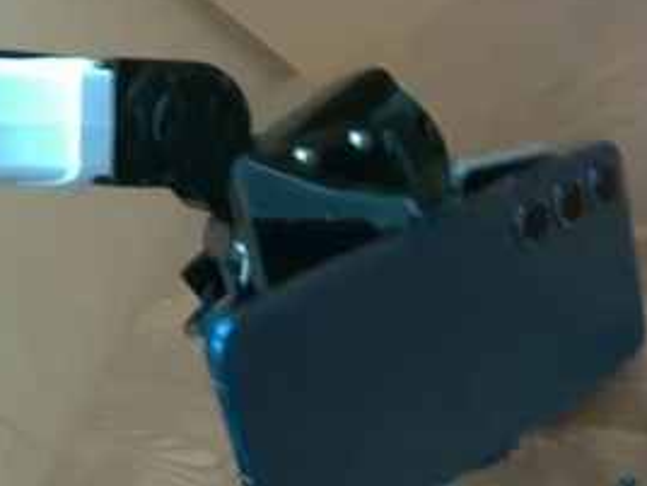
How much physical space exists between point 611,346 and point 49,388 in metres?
0.823

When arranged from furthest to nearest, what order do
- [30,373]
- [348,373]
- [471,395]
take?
[30,373]
[471,395]
[348,373]

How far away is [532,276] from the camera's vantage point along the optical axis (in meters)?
0.265

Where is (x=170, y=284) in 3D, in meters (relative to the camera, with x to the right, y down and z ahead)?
(-0.186, 0.050, 0.930)

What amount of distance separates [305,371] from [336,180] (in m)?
0.066

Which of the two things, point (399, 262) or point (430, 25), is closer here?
point (399, 262)

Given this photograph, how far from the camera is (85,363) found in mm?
985

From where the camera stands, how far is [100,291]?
3.269 ft

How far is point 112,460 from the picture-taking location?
0.716 m

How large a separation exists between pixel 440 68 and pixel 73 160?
411mm

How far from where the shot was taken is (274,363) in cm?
21.0

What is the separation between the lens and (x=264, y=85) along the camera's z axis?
1.120 m

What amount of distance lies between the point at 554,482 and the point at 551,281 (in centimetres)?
9.2

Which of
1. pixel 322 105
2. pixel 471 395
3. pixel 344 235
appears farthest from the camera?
pixel 322 105

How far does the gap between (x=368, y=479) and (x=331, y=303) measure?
0.175 feet

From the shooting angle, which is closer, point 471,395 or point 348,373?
point 348,373

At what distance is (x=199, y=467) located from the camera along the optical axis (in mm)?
561

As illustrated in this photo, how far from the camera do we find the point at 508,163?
13.19 inches

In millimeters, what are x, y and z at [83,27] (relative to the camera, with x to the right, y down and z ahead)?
(-320, -286, 1012)

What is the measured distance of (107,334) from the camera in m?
0.999

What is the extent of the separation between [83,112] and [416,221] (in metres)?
0.165

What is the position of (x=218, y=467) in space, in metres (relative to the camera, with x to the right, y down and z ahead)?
(-0.074, 0.157, 0.537)

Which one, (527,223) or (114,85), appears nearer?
(527,223)
